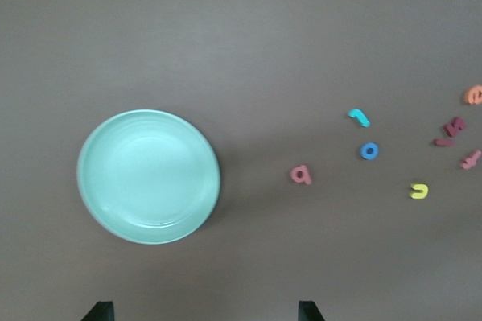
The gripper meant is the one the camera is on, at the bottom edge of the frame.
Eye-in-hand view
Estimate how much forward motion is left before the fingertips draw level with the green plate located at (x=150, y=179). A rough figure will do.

~0.31 metres

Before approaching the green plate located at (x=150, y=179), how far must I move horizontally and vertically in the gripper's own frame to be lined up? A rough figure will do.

left: 0.10 metres; up: 0.05 metres

